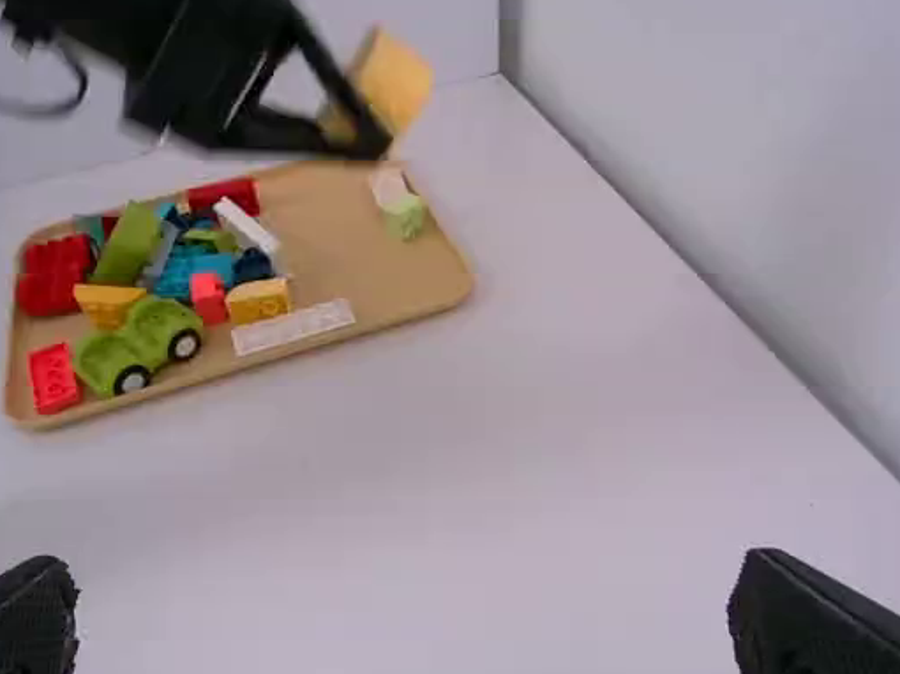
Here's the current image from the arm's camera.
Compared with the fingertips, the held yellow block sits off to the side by 0.5 centimeters left.
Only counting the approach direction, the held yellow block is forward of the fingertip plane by 24.1 centimeters.
